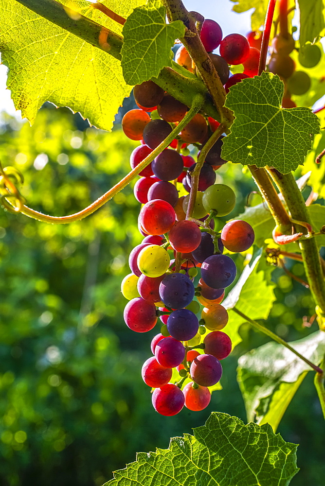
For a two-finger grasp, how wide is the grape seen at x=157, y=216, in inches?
0.6 inches
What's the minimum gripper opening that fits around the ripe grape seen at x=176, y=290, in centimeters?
1.4 centimeters
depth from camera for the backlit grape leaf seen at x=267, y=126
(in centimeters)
26.3 centimeters
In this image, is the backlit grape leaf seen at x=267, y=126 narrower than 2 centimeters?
No
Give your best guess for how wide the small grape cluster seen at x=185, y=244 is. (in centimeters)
4.8 centimeters
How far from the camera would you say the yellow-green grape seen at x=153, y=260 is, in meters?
0.267 meters
